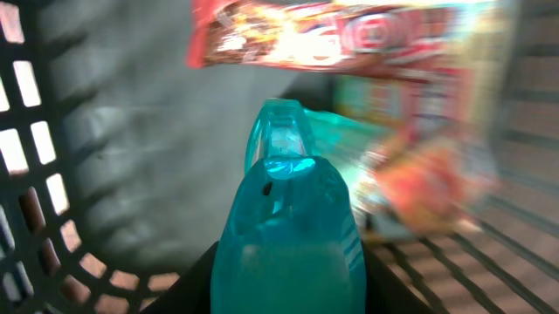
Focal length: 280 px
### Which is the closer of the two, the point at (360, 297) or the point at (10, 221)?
The point at (360, 297).

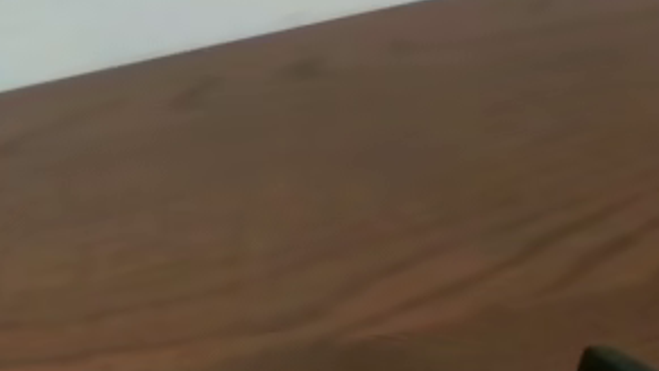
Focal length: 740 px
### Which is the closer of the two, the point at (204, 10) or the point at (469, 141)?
The point at (469, 141).

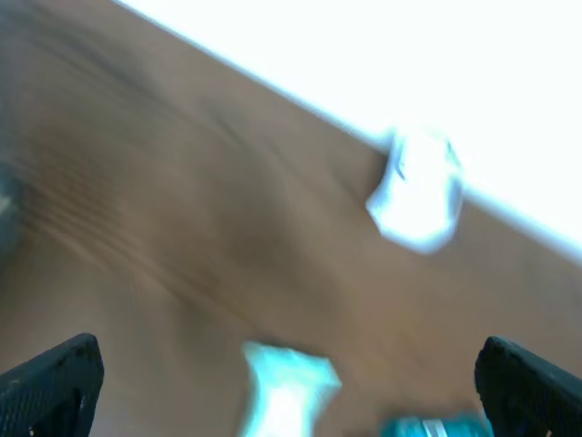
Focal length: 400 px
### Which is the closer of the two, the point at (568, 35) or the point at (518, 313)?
The point at (568, 35).

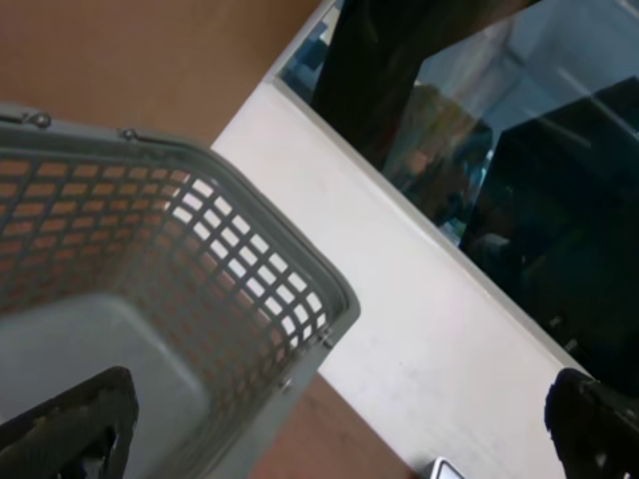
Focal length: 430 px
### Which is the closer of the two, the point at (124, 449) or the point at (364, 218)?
The point at (124, 449).

